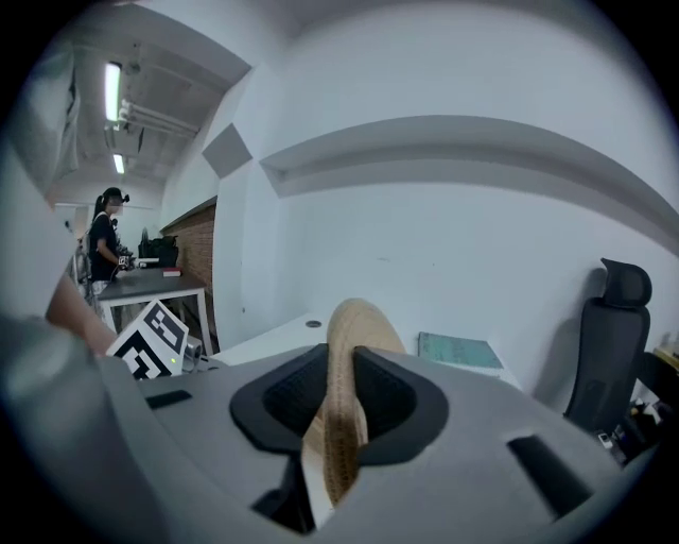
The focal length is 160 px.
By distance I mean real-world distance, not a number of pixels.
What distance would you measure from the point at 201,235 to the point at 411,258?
2.06 meters

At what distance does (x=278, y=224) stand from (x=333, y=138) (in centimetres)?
51.1

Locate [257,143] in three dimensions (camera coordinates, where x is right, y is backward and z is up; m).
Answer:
(-0.420, -0.634, 0.622)

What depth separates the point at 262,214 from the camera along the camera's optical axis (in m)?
0.74

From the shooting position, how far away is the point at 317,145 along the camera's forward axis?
1.848 feet

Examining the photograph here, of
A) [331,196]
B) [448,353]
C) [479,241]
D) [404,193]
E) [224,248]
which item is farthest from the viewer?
[224,248]

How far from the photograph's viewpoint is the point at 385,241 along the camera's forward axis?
1.913 ft

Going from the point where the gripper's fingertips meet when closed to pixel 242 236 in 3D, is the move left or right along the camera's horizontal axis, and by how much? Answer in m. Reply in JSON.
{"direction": "left", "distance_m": 0.453}

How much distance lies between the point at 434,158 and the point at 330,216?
18.82 inches

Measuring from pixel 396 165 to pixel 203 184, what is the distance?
1668 mm

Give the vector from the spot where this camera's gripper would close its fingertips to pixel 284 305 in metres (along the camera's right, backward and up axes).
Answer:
(-0.296, -0.725, -0.154)

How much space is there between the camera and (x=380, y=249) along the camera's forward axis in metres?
0.59

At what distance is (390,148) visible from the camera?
54.0 cm

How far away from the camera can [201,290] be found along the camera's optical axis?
1024 millimetres

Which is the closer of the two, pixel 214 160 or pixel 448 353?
pixel 448 353

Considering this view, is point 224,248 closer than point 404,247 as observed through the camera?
No

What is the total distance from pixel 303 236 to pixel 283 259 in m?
0.18

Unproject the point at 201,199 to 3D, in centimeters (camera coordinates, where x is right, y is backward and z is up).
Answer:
(-130.4, -114.6, 63.8)

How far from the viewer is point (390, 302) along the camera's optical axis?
1.919 ft

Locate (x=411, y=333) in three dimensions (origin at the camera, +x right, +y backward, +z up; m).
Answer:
(0.268, -0.554, -0.249)

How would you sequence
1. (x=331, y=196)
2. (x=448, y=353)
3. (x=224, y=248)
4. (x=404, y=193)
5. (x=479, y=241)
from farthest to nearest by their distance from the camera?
(x=224, y=248) > (x=331, y=196) > (x=404, y=193) > (x=479, y=241) > (x=448, y=353)

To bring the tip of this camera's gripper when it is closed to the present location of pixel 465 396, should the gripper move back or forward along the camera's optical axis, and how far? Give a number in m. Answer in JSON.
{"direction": "back", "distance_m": 0.064}

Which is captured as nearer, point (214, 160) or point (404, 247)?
point (404, 247)

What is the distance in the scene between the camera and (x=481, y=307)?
1.447ft

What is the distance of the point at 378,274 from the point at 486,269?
0.39 meters

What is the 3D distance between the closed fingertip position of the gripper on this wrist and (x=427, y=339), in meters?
0.51

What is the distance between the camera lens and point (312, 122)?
0.51 m
